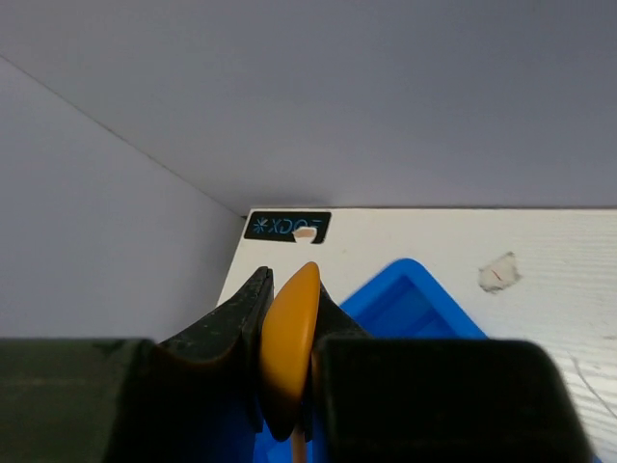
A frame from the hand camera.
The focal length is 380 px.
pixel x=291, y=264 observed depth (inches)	14.5
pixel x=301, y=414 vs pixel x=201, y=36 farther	pixel x=201, y=36
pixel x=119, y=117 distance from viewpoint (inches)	12.8
